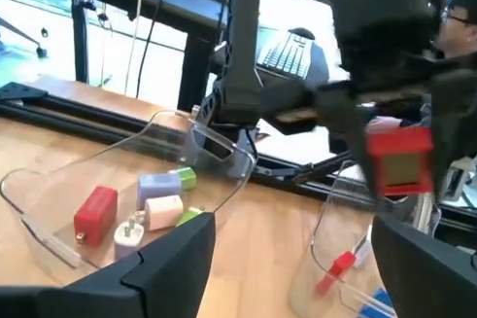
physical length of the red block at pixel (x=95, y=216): 2.8 in
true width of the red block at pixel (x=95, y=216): 1.8 in
